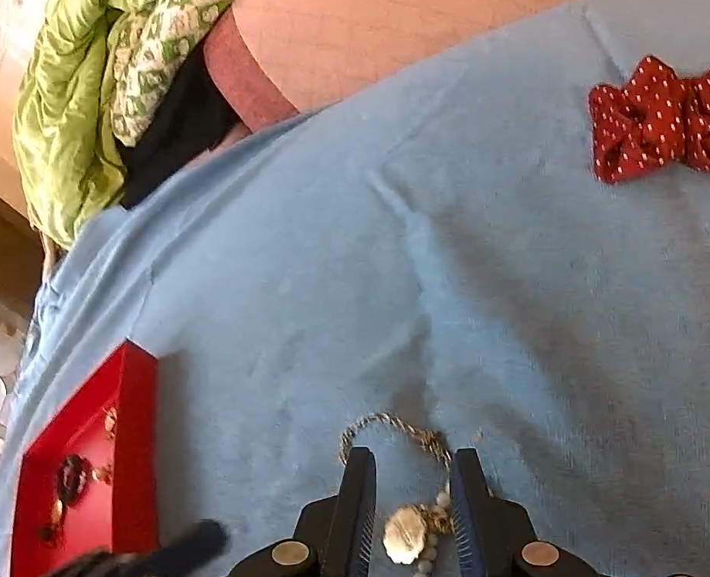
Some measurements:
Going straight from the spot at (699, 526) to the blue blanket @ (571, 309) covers 4.1 inches.
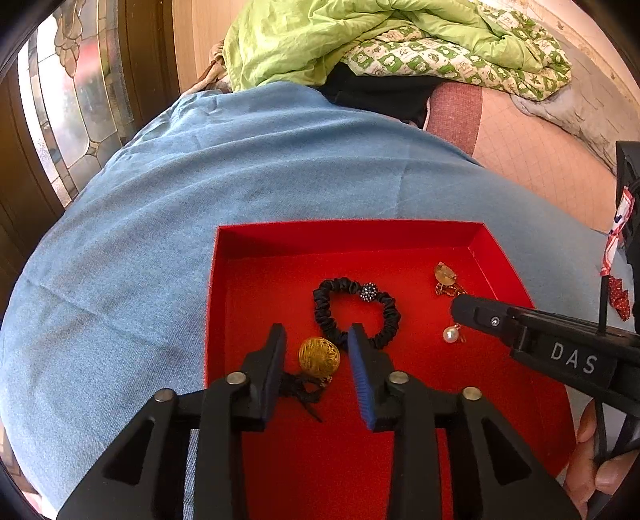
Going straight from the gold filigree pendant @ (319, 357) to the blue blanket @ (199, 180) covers 8.4 inches.
